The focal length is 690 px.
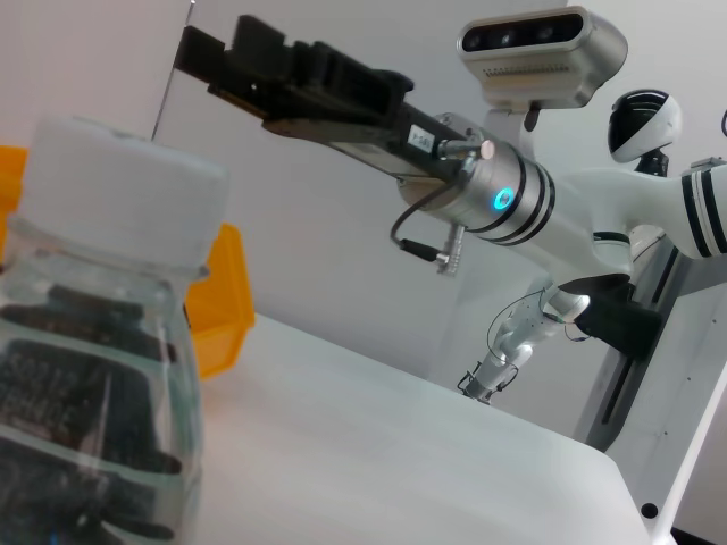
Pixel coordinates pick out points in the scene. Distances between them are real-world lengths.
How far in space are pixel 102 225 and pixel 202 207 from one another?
16 mm

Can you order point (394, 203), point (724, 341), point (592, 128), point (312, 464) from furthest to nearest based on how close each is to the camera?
1. point (592, 128)
2. point (724, 341)
3. point (394, 203)
4. point (312, 464)

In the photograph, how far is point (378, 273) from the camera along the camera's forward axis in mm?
792

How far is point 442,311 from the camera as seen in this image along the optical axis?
2.577ft

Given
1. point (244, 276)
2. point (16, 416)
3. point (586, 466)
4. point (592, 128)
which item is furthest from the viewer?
point (592, 128)

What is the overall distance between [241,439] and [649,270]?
177.2cm

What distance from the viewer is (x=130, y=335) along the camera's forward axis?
0.114 metres

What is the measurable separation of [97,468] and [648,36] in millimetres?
2605

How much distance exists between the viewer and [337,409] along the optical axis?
0.560m

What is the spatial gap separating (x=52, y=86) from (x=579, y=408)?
2195 mm

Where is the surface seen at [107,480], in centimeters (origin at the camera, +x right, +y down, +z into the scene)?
(-4.0, 3.4, 11.4)

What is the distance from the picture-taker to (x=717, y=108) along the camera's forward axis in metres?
2.332

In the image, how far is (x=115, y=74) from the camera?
71.1cm

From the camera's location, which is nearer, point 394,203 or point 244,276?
point 244,276

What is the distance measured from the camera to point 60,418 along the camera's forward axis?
0.353 feet

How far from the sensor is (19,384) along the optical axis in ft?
0.343

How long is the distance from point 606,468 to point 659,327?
137.0 centimetres

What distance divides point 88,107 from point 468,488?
506mm

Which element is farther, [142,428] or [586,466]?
[586,466]

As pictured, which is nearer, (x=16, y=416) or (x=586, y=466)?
(x=16, y=416)

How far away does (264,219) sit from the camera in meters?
0.809

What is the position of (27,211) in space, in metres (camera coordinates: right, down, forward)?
(-0.050, -0.010, 0.107)

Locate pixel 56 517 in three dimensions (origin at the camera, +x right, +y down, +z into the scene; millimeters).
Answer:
(-47, 38, 111)
